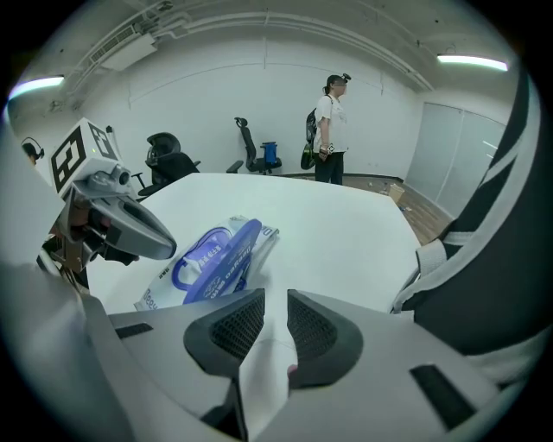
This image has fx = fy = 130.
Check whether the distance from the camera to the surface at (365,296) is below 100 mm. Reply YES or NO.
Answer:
NO
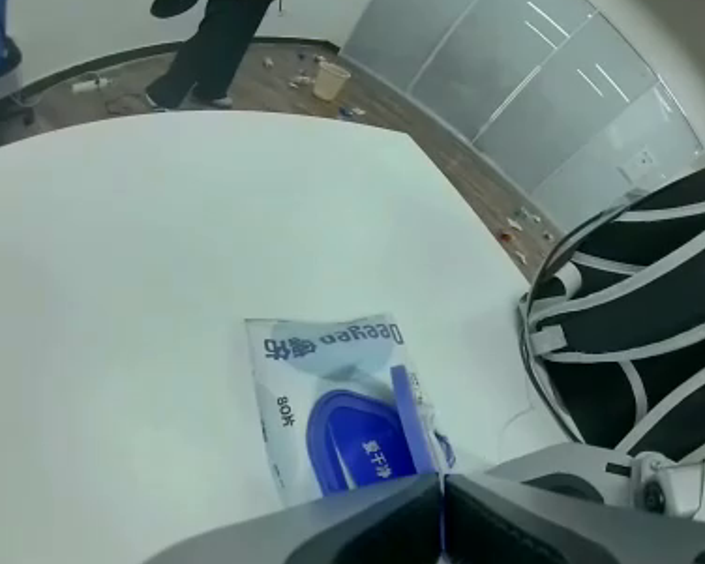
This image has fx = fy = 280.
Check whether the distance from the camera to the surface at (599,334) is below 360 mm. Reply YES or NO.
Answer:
YES
